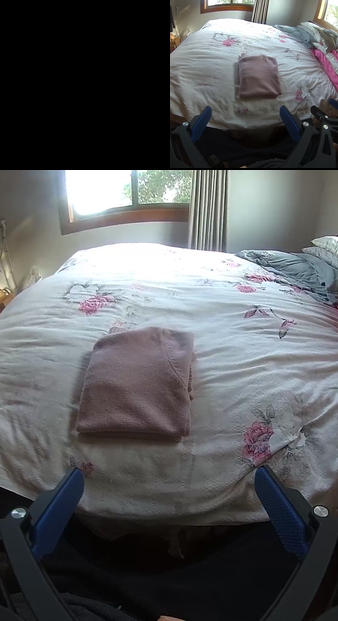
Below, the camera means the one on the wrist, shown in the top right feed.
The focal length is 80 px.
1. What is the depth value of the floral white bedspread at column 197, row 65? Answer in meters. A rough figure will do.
0.39m.
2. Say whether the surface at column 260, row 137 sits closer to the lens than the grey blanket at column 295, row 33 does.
Yes.
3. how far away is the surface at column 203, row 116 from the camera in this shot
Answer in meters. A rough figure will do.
0.08m.
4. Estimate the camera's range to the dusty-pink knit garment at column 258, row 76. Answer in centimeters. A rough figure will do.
41cm.
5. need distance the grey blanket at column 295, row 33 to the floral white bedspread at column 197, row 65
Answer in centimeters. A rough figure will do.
139cm.
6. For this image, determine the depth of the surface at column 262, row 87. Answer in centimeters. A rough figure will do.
40cm.
